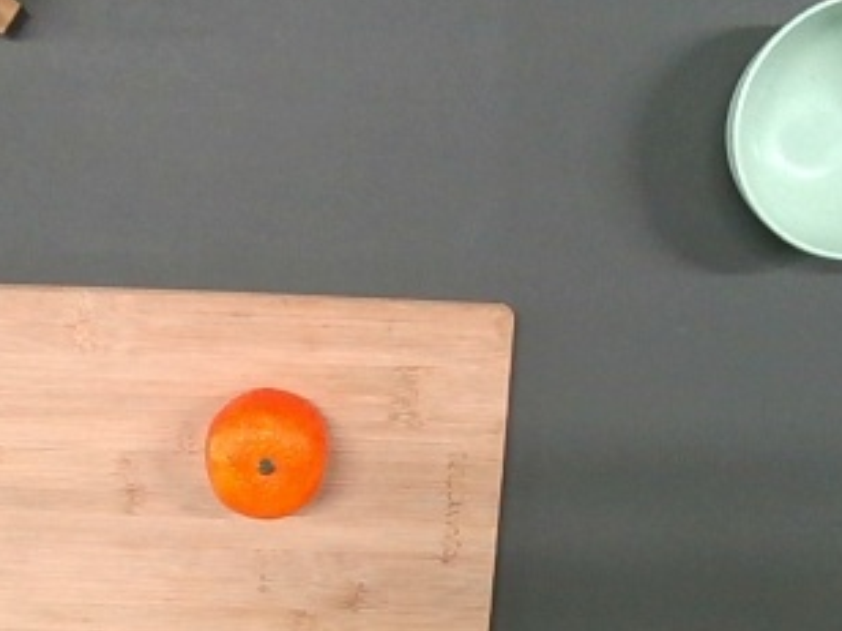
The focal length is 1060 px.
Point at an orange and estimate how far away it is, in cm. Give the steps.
Location: (266, 446)
Endpoints: (267, 389), (267, 517)
Size in the image = 517 - 389 = 128 px
Real size ≈ 6.9 cm
Depth = focal length * real size / size in the image = 1060 * 6.9 / 128 = 57.1 cm
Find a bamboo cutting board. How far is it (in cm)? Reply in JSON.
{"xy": [91, 564], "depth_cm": 62.1}
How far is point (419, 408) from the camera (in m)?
0.602
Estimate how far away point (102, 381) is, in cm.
60.0
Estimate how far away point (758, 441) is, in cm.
61.9
